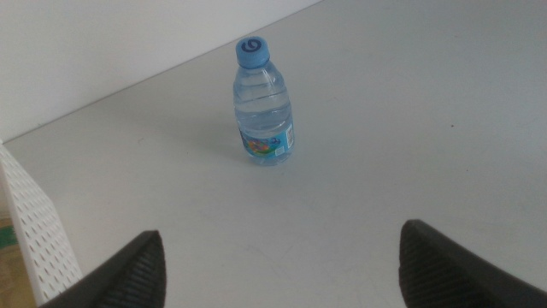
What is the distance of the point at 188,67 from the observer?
23.99 inches

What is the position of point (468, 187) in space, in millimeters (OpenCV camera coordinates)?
(213, 37, 423)

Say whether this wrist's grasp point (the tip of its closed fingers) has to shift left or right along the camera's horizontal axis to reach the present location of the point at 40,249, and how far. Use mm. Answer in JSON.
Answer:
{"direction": "left", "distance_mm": 202}

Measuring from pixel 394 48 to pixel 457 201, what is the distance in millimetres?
269

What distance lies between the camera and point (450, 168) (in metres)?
0.441

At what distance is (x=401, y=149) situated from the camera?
465mm

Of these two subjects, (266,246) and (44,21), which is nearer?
(266,246)

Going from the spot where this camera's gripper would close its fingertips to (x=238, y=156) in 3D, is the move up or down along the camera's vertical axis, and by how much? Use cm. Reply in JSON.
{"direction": "up", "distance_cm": 2.8}

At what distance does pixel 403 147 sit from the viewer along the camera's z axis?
0.466m

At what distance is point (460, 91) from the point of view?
51.4cm

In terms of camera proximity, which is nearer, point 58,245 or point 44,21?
point 58,245

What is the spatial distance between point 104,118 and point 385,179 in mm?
392

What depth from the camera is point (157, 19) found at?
0.547 metres

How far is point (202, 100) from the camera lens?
55.7 centimetres

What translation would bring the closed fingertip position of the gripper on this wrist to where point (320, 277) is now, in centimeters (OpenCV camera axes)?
(4.3, 9.0, 25.9)

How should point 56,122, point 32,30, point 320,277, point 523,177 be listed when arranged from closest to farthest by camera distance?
point 320,277 < point 523,177 < point 32,30 < point 56,122

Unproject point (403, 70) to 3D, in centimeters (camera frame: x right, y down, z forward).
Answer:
(18.6, -11.8, 55.0)

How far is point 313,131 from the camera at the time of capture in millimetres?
498

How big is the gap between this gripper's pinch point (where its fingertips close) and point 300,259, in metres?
0.284

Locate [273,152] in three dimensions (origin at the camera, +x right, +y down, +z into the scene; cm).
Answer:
(0.0, -0.1, 44.4)

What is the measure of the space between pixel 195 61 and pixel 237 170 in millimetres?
236

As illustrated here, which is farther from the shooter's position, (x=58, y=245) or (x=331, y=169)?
(x=331, y=169)

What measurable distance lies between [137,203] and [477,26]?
55.3cm

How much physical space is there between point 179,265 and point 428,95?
1.237ft

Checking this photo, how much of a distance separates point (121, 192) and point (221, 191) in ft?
0.404

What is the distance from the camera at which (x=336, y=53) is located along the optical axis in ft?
1.939

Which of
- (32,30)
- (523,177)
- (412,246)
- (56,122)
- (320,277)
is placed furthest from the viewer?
(56,122)
